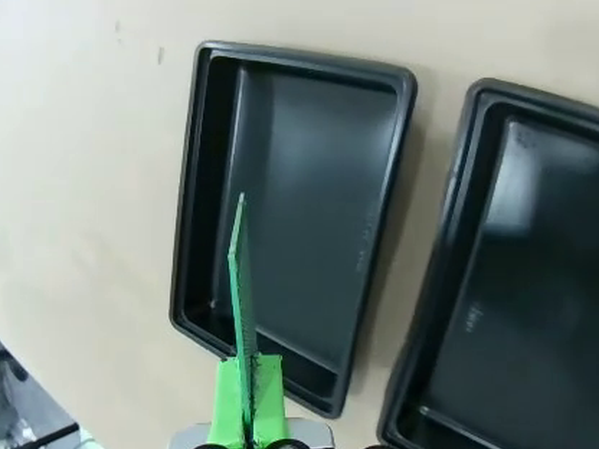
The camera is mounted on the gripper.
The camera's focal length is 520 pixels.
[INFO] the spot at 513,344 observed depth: 24 cm.
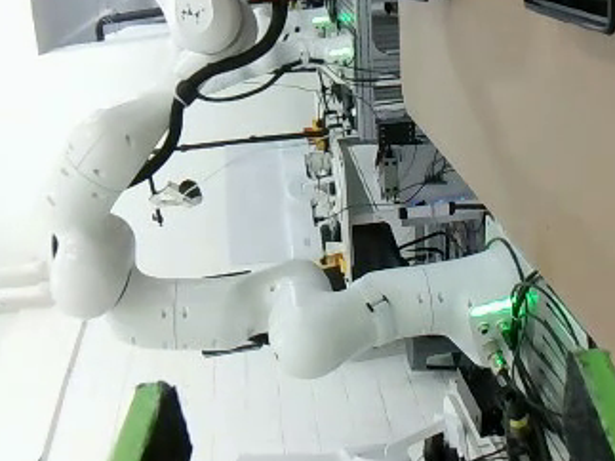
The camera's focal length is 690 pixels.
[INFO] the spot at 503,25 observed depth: 60 cm.
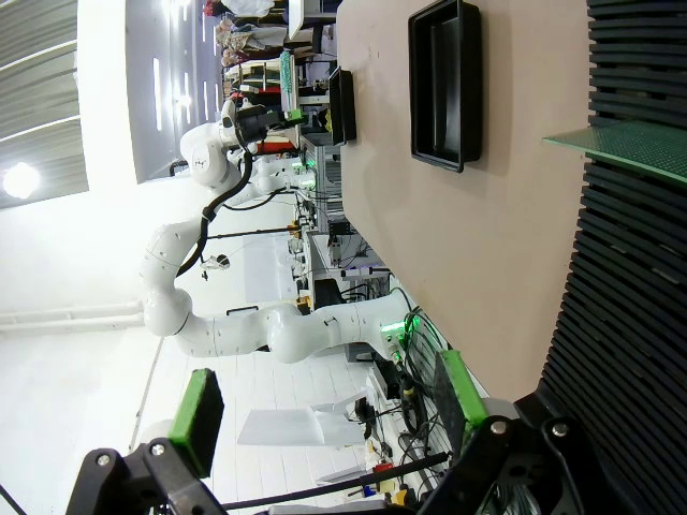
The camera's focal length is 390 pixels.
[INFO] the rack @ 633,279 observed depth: 19 cm.
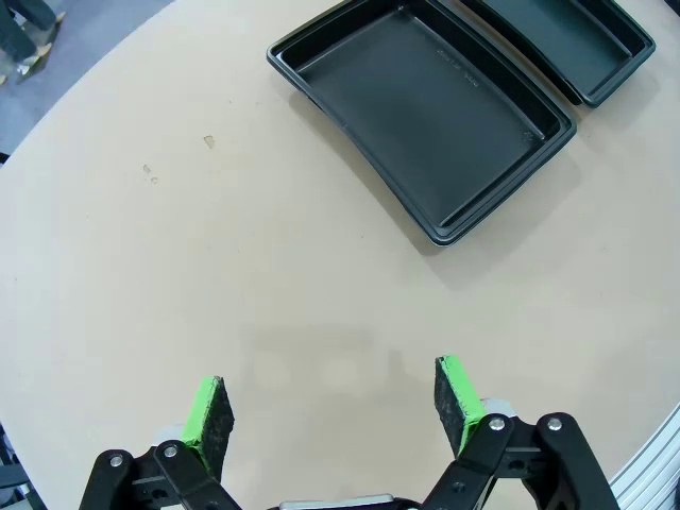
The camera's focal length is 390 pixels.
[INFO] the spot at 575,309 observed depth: 23 cm.
